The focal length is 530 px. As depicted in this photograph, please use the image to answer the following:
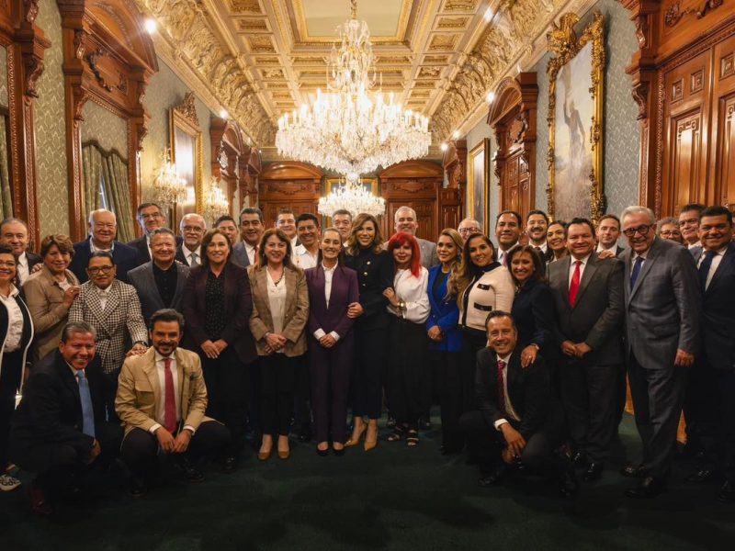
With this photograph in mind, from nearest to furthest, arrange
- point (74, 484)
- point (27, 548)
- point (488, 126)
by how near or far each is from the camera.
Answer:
point (27, 548), point (74, 484), point (488, 126)

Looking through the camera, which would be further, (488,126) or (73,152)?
(488,126)

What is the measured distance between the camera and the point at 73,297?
10.9ft

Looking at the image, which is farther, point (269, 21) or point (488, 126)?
point (488, 126)

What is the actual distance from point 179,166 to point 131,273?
4.69m

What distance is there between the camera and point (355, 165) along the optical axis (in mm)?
8219

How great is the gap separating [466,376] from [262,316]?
1480 mm

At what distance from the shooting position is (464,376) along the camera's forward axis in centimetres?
370

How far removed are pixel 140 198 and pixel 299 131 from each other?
261 cm

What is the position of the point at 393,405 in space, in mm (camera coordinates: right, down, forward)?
(197, 978, 4000)

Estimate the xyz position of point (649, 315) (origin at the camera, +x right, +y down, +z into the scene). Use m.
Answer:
(1.60, 0.23, 3.03)

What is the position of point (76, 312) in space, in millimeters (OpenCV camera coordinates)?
(-1808, 231, 3307)

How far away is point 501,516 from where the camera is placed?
2797mm

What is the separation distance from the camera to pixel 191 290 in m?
3.54

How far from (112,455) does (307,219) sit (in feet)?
6.92

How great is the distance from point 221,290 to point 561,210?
4479mm

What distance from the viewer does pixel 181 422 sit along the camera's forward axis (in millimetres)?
3248

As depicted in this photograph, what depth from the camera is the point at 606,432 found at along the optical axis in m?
3.27

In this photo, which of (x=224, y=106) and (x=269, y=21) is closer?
(x=269, y=21)

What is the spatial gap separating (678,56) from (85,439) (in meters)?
5.03

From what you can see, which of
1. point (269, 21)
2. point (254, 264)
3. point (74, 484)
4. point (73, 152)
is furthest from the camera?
point (269, 21)

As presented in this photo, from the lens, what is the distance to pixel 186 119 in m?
8.22

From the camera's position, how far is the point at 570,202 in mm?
6191
